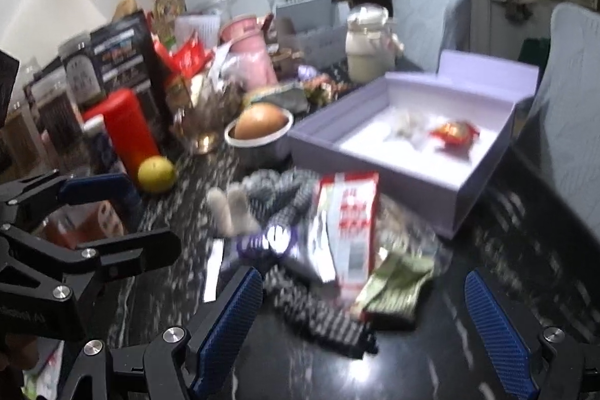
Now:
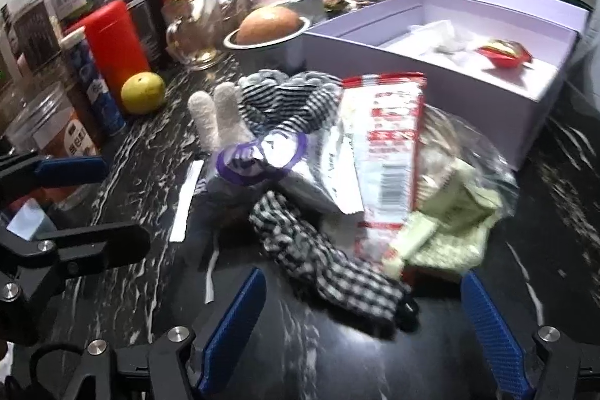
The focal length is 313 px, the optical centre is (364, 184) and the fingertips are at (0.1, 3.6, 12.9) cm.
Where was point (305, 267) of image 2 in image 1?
[301, 315]
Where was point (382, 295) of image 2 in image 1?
[351, 330]
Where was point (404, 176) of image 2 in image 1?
[365, 251]
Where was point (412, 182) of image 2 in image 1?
[369, 256]
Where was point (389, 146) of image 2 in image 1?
[353, 232]
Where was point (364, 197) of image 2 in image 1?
[337, 268]
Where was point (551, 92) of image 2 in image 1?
[486, 170]
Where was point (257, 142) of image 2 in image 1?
[264, 234]
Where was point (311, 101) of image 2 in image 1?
[297, 199]
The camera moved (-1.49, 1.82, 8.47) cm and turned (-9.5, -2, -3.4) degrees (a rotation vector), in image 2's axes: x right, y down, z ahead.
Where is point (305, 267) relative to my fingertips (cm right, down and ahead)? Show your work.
Match in image 1: (301, 315)
Lens distortion: too large to triangulate
Estimated depth ≈ 13.8 cm
Right of the camera ≈ -2.7 cm
Down from the camera ≈ 3.8 cm
From the fingertips = (right, down, depth) - fingertips = (-2.7, 3.8, 13.8) - (0.1, 3.6, 12.9) = (-2.8, 0.2, 0.9) cm
Would the fingertips close on that exact spot? maybe
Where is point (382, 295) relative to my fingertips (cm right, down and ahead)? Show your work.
Match in image 1: (351, 330)
Lens distortion: too large to triangulate
Estimated depth ≈ 13.2 cm
Right of the camera ≈ 0.8 cm
Down from the camera ≈ 4.9 cm
From the fingertips = (right, down, depth) - fingertips = (0.8, 4.9, 13.2) - (0.1, 3.6, 12.9) = (0.7, 1.3, 0.3) cm
Would the fingertips close on that exact spot? maybe
